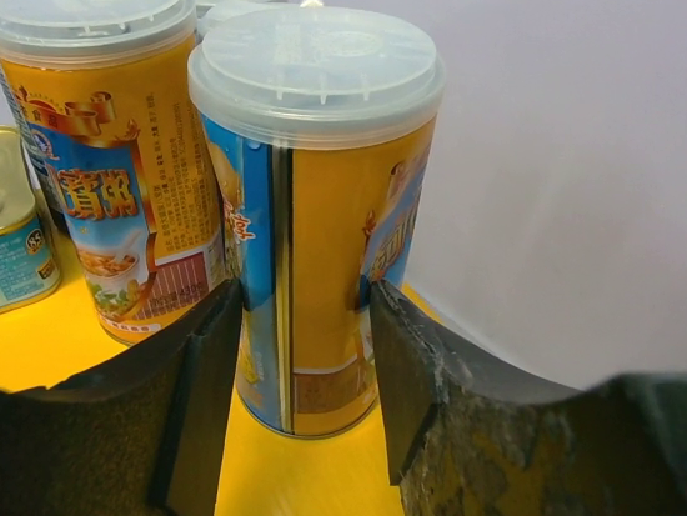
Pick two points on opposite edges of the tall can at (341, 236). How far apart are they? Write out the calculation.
Real span ≈ 14.6 cm
Edge pixels: (306, 9), (369, 409)
Apparent span = √((369 - 306)² + (409 - 9)²) = 405 px
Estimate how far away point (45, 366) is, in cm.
21.5
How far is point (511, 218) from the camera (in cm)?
54.1
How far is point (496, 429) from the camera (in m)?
0.05
